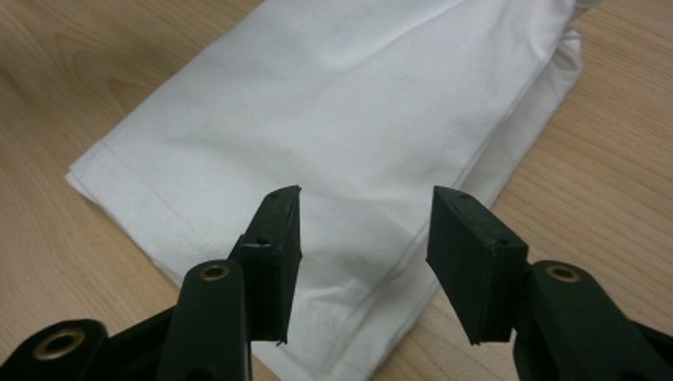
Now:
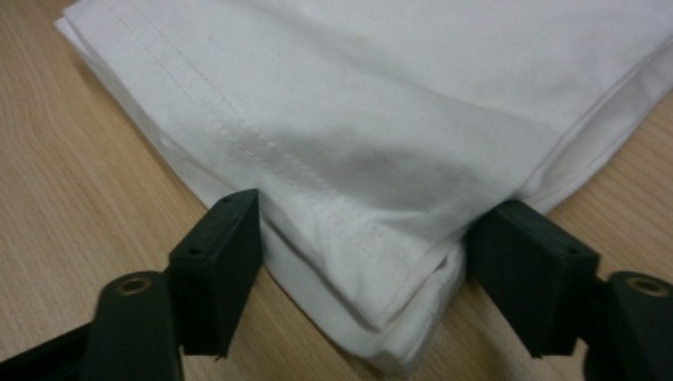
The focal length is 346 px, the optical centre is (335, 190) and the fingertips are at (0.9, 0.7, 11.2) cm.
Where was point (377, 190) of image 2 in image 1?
[306, 277]
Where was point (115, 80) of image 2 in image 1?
[115, 219]
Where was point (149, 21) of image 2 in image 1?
[133, 170]
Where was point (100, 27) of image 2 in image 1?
[99, 181]
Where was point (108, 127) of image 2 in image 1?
[114, 245]
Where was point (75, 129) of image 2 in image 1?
[89, 250]
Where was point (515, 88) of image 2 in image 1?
[397, 177]
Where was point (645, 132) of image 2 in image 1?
[513, 183]
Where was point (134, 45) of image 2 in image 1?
[124, 193]
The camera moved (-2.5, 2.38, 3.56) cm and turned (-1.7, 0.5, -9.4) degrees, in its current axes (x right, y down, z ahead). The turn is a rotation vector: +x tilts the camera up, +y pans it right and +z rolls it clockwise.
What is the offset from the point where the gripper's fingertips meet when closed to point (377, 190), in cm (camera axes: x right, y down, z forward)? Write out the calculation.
Match in image 1: (306, 277)
Lens distortion: small
Corrected for the turn = (306, 277) rotated by (1.7, -0.5, 9.4) degrees = (290, 260)
Parallax in x = 290 - 377 = -87 px
Pixels from centre = 290 - 335 = -45 px
Depth = (focal length * move right - pixels from centre * move ahead) / parallax = (346 * (-2.5) - (-45) * 3.56) / (-87) = (-865 - (-160.2)) / (-87) = -704.8 / (-87) = 8.1 cm
Right of the camera = (x - centre x) * depth / focal length = (377 - 335) * 8.1 / 346 = 1.0 cm
Down from the camera = (y - centre y) * depth / focal length = (190 - 190) * 8.1 / 346 = 0.0 cm
Offset = (right, down, depth) - fingertips = (1.0, 0.0, 8.1) - (0.9, 0.7, 11.2) = (0.1, -0.7, -3.1) cm
Between the fingers? maybe
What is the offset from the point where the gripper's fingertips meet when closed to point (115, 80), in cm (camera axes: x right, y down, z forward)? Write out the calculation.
Match in image 1: (115, 219)
Lens distortion: small
Corrected for the turn = (115, 219) rotated by (1.7, -0.5, 9.4) degrees = (110, 172)
Parallax in y = 172 - 80 = 92 px
Pixels from centre = 172 - 190 = -18 px
Depth = (focal length * move down - pixels from centre * move ahead) / parallax = (346 * 2.38 - (-18) * 3.56) / 92 = (823.48 - (-64.08)) / 92 = 887.56 / 92 = 9.6 cm
Right of the camera = (x - centre x) * depth / focal length = (115 - 335) * 9.6 / 346 = -6.1 cm
Down from the camera = (y - centre y) * depth / focal length = (80 - 190) * 9.6 / 346 = -3.1 cm
Offset = (right, down, depth) - fingertips = (-6.1, -3.1, 9.6) - (0.9, 0.7, 11.2) = (-7.0, -3.8, -1.6) cm
Between the fingers? no
